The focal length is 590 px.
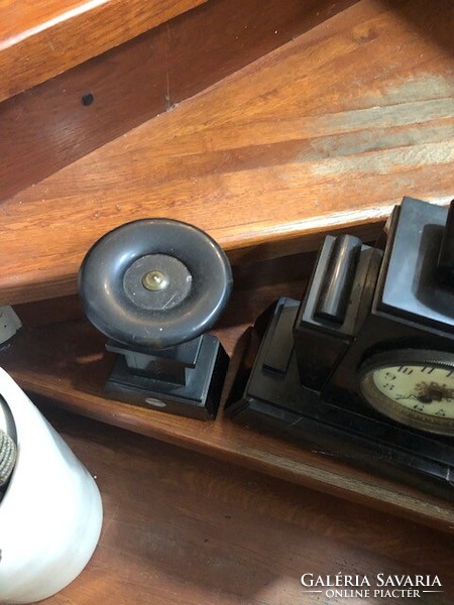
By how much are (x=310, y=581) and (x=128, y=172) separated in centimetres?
64

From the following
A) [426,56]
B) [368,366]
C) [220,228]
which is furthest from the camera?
[426,56]

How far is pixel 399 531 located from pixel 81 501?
0.48 meters

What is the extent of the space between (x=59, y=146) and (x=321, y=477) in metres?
0.54

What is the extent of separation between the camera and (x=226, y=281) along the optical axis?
570 mm

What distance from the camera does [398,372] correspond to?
0.58 m

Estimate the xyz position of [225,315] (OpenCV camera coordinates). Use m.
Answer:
(0.00, 0.02, 0.91)

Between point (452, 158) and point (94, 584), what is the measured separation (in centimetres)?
77

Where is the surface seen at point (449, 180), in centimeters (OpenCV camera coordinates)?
(27, -15, 72)

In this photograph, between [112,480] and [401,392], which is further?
[112,480]

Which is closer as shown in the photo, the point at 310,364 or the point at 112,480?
the point at 310,364

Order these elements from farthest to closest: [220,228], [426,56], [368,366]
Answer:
[426,56], [220,228], [368,366]

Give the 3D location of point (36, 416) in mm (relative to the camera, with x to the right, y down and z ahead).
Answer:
(-199, 120, 618)

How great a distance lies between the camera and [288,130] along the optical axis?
743 mm

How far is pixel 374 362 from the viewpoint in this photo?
558mm

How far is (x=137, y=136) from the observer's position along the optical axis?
2.44 feet

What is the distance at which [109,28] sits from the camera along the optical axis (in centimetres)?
60

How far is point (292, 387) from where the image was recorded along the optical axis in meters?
0.74

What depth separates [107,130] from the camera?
72 cm

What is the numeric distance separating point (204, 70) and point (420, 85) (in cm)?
29

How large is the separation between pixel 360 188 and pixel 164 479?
54 centimetres

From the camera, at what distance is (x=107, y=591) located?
33.9 inches

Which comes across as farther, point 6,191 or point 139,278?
point 6,191
